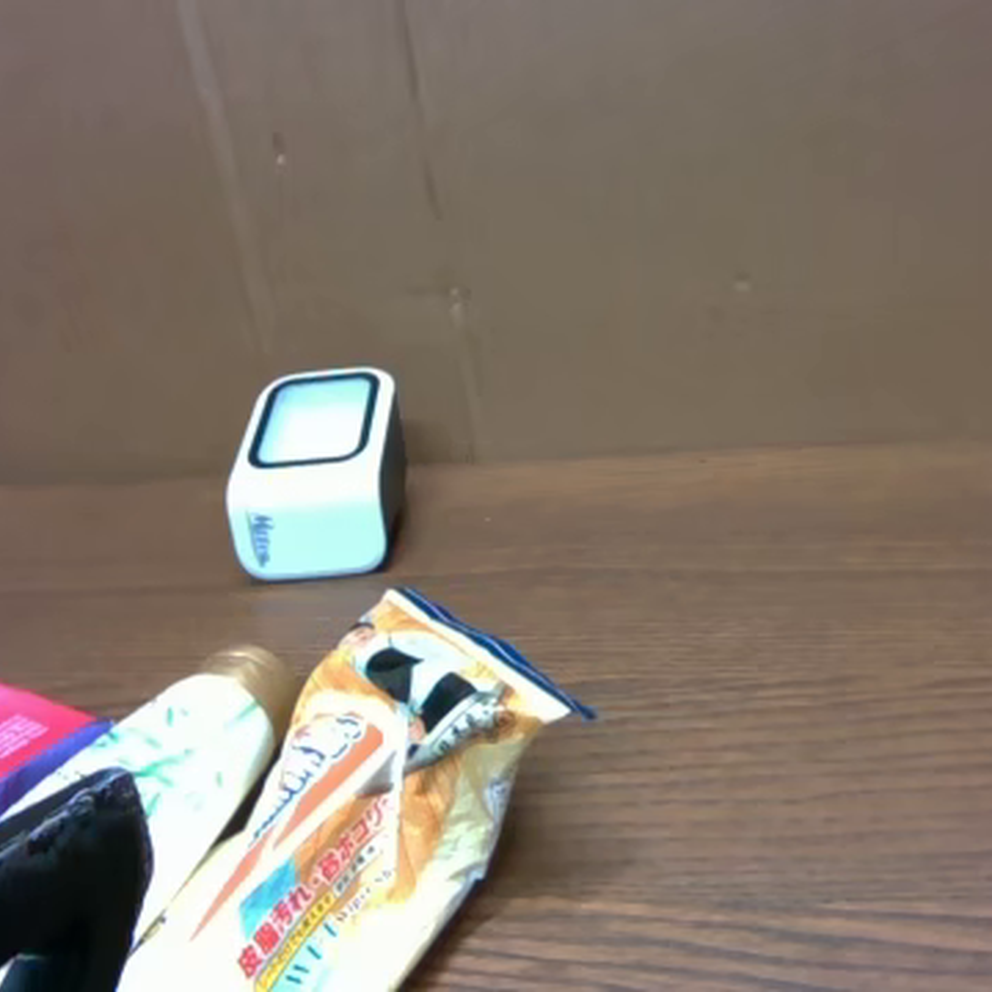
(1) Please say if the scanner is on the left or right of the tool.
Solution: left
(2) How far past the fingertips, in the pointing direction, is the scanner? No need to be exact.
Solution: ~16 inches
